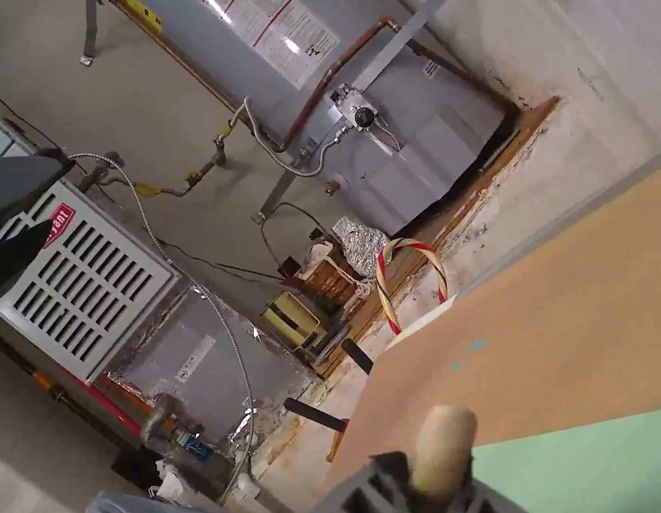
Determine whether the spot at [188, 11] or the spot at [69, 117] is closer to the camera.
spot at [188, 11]
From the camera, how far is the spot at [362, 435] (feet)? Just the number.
1.4
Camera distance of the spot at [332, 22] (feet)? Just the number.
5.1
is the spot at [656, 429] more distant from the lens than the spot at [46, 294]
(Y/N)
N
